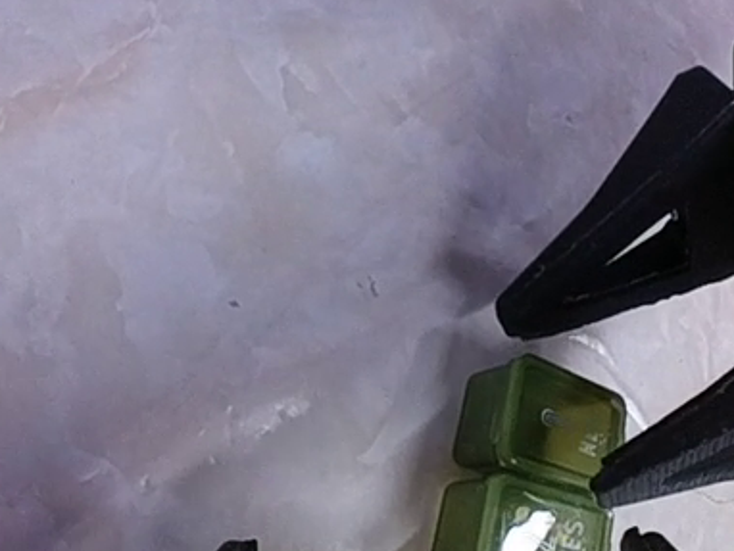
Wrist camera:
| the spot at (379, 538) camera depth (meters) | 0.15 |
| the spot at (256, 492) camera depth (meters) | 0.14 |
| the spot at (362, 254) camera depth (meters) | 0.17 |
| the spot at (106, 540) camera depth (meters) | 0.12 |
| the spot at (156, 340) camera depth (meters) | 0.14 |
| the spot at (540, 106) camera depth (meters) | 0.23 |
